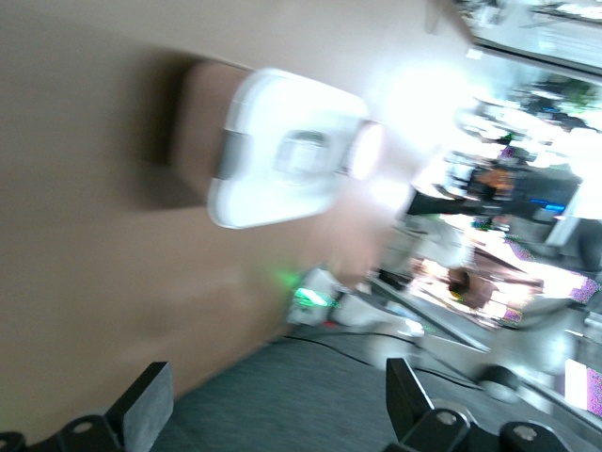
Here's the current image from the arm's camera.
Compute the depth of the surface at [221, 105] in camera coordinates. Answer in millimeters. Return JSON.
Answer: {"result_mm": 471}
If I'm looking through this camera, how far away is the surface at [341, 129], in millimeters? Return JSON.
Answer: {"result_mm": 655}
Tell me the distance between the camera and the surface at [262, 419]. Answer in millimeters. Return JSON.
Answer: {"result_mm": 909}
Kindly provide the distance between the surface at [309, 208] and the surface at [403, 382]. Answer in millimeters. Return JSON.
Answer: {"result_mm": 586}
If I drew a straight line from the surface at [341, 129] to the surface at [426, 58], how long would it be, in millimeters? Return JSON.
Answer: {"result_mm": 701}
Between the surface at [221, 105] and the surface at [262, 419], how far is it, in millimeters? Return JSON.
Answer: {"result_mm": 772}
